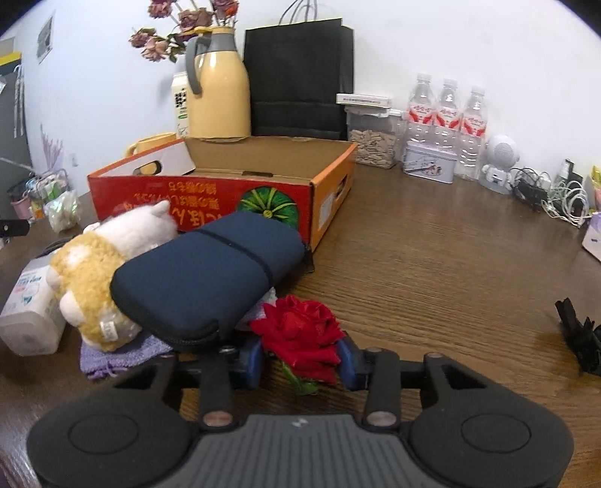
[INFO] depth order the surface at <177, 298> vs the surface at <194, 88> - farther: surface at <194, 88>
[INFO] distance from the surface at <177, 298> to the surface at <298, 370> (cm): 6.6
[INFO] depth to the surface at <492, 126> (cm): 47.0
